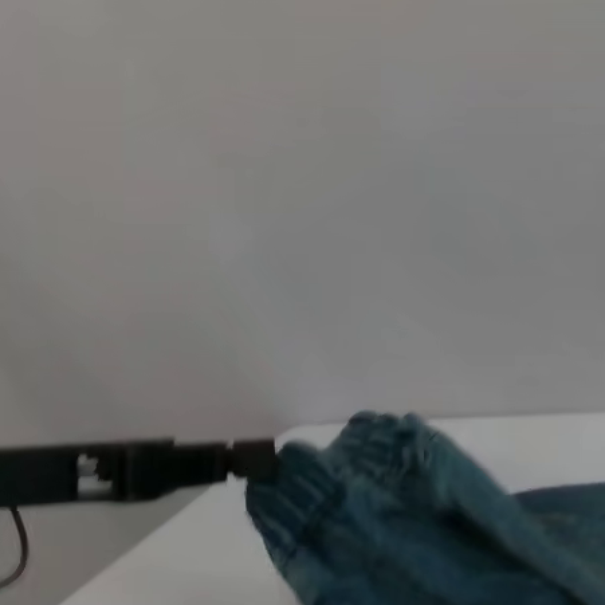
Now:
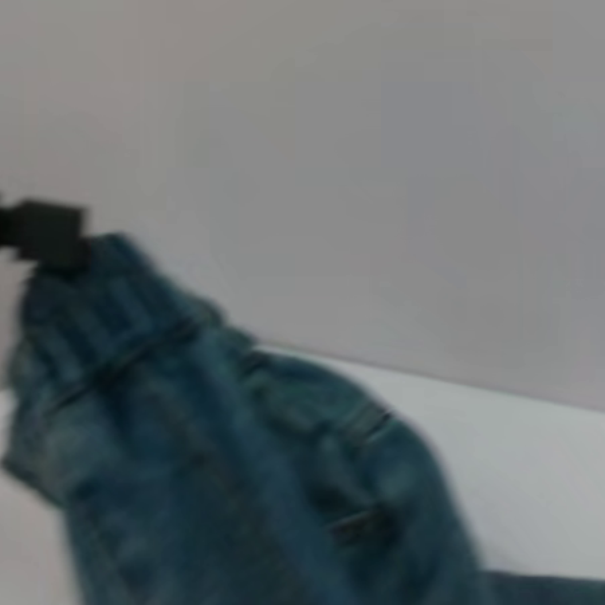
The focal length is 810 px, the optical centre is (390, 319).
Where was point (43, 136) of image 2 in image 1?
[168, 297]
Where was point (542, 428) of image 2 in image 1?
out of view
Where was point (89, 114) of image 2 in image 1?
[197, 272]
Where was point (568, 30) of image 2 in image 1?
[520, 116]
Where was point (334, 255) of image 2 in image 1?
[408, 334]
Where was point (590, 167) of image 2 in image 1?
[575, 213]
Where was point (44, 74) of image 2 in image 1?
[157, 250]
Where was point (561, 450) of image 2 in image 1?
out of view
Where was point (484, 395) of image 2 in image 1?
[563, 420]
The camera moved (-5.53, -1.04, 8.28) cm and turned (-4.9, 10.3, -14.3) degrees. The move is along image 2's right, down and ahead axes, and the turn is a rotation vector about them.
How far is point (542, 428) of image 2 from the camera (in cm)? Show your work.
Same point in image 1: out of view, so can't triangulate
Estimated depth ~ 45.4 cm
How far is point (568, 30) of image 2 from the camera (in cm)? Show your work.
Same point in image 1: (520, 116)
Lens distortion: small
Corrected for the turn = (520, 116) rotated by (4.9, -10.3, 14.3) degrees = (431, 67)
Parallax in x = 431 - 568 = -137 px
Pixels from centre = 431 - 390 = 41 px
Depth = (focal length * move right - pixels from centre * move ahead) / parallax = (810 * (-5.53) - 41 * 8.28) / (-137) = (-4479.3 - 339.48) / (-137) = -4818.78 / (-137) = 35.2 cm
